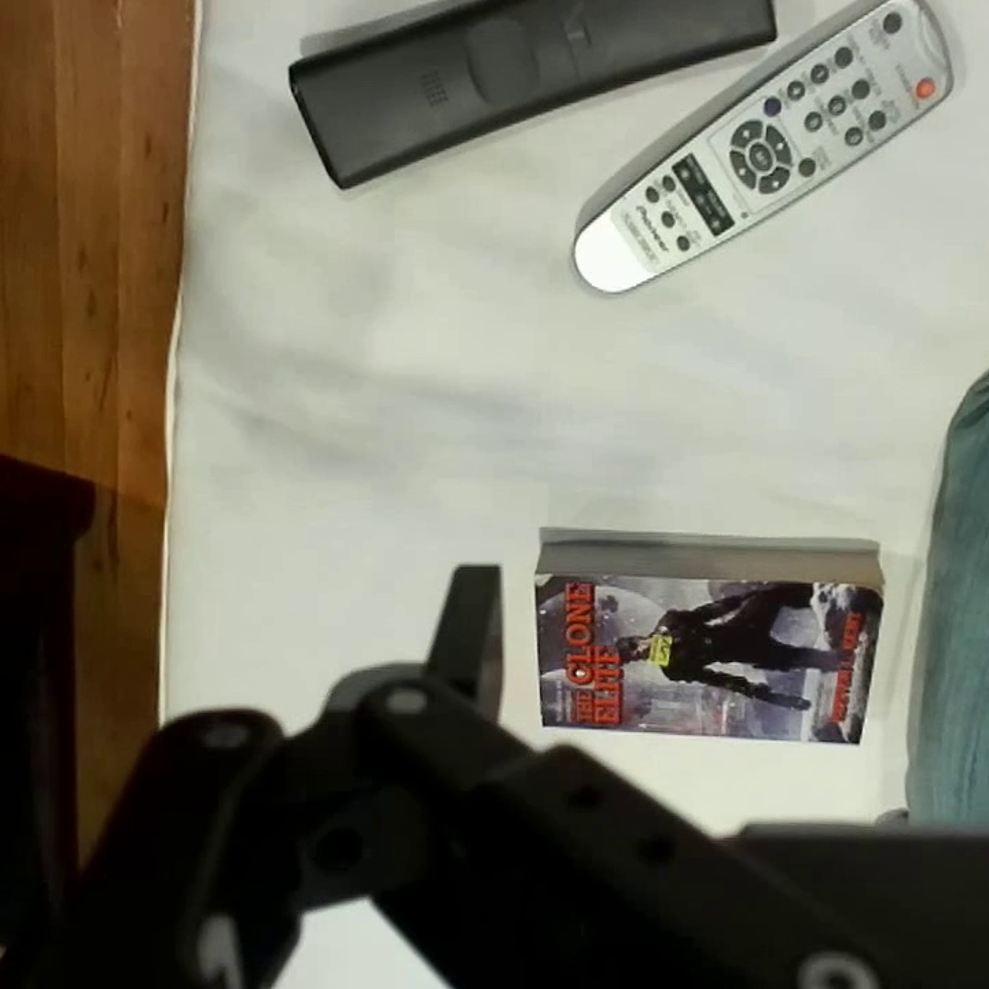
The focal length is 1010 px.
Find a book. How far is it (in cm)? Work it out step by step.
Pixel: (708, 633)
Edge pixels: (538, 630), (875, 643)
Span in the image = √((875 - 538)² + (643 - 630)²) = 337 px
Physical span ≈ 17.0 cm
Depth = focal length · physical span / span in the image = 1010 · 17.0 / 337 = 50.9 cm
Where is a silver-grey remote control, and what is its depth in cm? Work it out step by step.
Pixel: (860, 77)
Edge pixels: (722, 93), (794, 199)
Span in the image = √((794 - 722)² + (199 - 93)²) = 128 px
Physical span ≈ 5.2 cm
Depth = focal length · physical span / span in the image = 1010 · 5.2 / 128 = 41.0 cm
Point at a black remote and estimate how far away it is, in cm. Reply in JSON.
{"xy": [451, 77], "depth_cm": 40.6}
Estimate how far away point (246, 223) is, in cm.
47.1
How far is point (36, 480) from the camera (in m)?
1.255
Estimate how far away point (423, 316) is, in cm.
48.1
